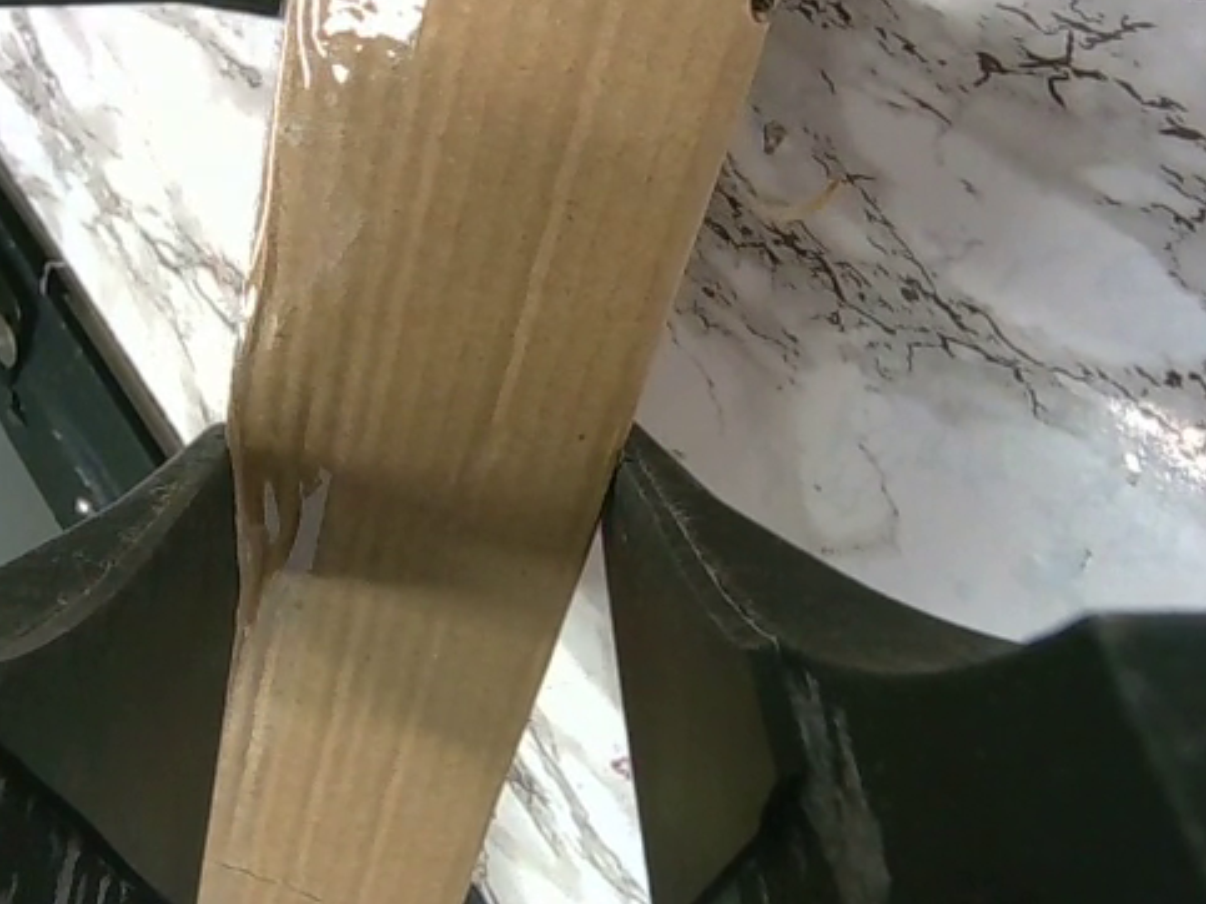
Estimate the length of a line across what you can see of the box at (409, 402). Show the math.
Real span ~ 5.1 cm
Edge pixels: (237, 379), (626, 433)
Span in pixels = sqrt((626 - 237)**2 + (433 - 379)**2) = 393 px
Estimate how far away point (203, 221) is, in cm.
37.0
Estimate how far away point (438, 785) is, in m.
0.151
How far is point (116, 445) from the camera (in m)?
0.475
